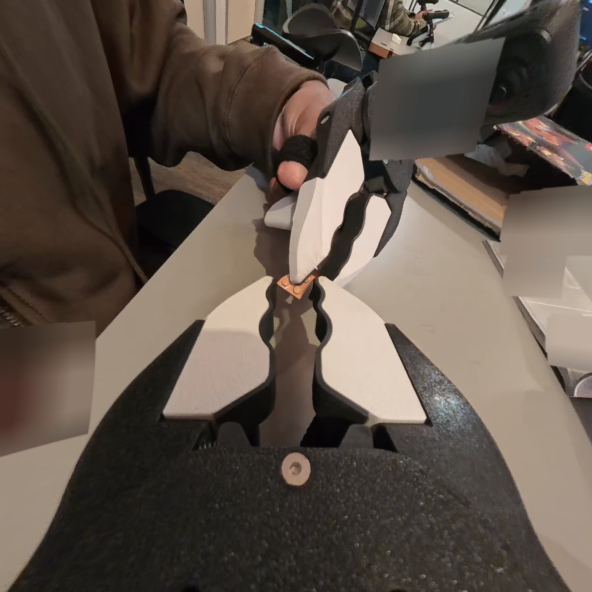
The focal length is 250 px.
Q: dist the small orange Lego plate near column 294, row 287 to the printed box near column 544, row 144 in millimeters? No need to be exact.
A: 495
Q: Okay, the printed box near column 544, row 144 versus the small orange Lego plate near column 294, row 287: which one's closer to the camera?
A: small orange Lego plate
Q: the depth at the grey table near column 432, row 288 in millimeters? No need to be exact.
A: 259
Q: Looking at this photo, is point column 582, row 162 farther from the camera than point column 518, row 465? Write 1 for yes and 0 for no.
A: 1
